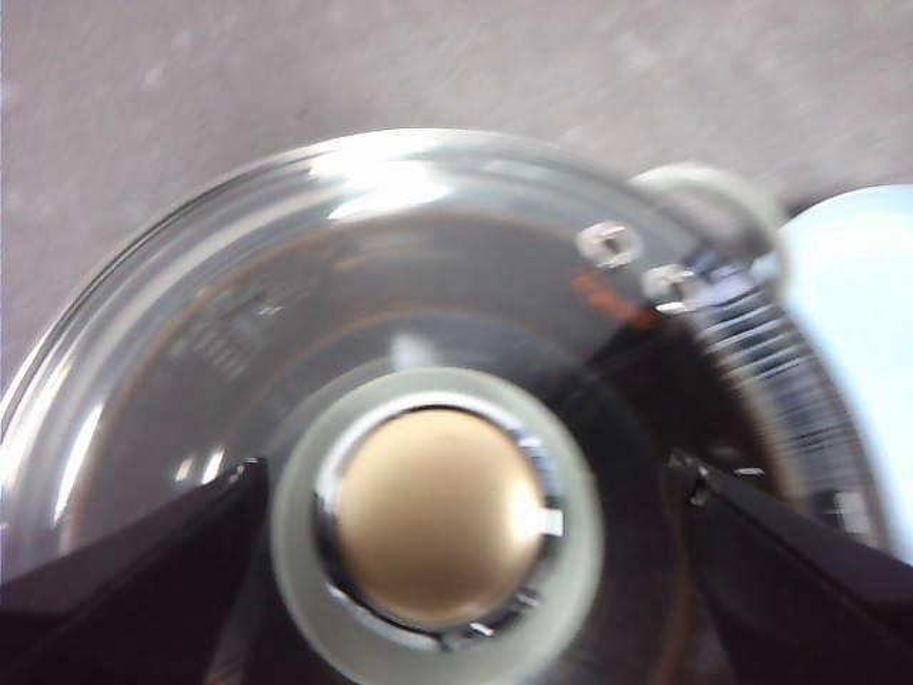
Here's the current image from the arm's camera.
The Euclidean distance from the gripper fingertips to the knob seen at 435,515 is 12mm.
